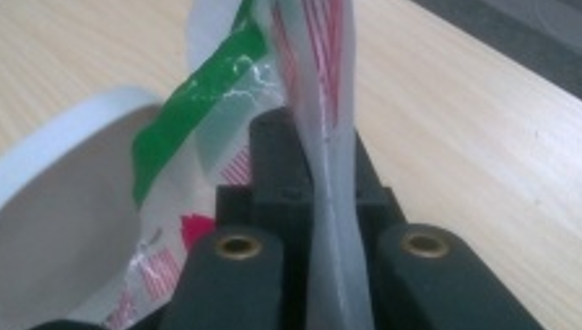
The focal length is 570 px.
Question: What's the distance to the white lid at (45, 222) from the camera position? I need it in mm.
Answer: 136 millimeters

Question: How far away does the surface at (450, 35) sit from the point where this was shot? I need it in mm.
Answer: 477 millimeters

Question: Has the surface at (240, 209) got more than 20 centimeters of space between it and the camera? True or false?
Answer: false

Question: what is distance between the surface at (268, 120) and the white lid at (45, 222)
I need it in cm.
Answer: 6.5 centimeters

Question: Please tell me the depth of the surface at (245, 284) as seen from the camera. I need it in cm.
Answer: 6.5 centimeters

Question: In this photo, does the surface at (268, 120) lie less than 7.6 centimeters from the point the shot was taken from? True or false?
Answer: false

